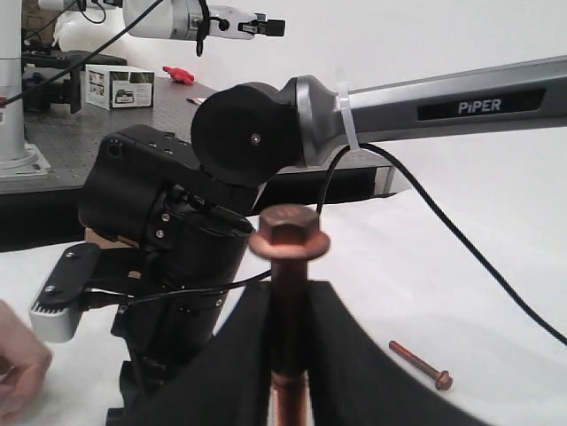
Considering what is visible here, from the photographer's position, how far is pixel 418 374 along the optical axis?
432mm

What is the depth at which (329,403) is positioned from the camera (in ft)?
0.254

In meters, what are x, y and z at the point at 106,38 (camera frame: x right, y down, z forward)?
(-0.877, -0.769, 2.186)

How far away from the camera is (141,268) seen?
0.935ft

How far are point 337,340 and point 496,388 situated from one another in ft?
1.404

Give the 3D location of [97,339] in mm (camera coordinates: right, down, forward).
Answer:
(-174, 136, 413)

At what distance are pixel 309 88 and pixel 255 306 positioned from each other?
0.194 meters

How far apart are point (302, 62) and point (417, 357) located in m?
0.906

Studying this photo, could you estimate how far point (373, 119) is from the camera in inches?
10.74

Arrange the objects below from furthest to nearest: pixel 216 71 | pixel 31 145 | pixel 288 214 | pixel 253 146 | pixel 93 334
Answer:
pixel 216 71
pixel 31 145
pixel 93 334
pixel 253 146
pixel 288 214

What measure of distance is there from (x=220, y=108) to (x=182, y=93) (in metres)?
1.217

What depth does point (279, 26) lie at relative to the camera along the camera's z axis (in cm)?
83.4

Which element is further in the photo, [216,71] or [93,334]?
[216,71]

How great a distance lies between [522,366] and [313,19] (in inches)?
36.49

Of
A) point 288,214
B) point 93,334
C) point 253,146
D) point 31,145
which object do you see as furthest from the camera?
point 31,145

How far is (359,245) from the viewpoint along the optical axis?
26.77 inches

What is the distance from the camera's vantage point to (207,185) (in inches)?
10.67

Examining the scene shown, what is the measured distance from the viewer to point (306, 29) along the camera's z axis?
1.148 m

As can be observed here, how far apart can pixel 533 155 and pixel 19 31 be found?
80.2 cm

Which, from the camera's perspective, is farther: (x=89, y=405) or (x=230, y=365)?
(x=89, y=405)

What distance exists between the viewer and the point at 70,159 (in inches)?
27.44

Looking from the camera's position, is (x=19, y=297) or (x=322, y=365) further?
(x=19, y=297)

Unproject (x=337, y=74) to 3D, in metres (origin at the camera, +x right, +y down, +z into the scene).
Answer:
(0.134, -0.296, 1.091)
